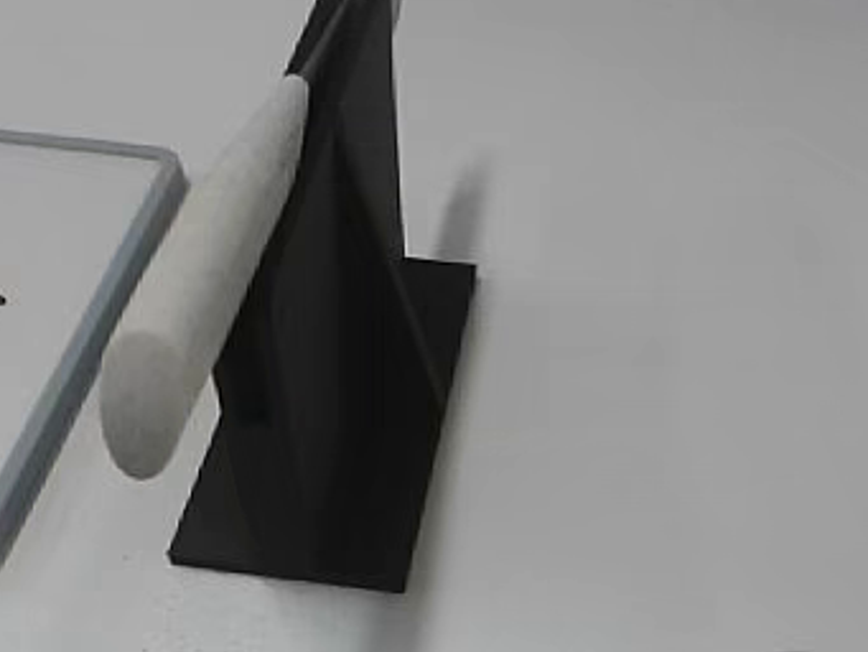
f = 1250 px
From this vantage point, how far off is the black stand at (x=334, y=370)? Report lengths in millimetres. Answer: The depth is 383 mm.
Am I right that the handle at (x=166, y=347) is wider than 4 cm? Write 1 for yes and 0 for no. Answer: 0
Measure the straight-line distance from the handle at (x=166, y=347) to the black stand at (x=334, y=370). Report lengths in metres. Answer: About 0.125 m, straight-line.
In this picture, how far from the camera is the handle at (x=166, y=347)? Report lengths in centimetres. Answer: The handle at (x=166, y=347) sits about 26.0 cm away.
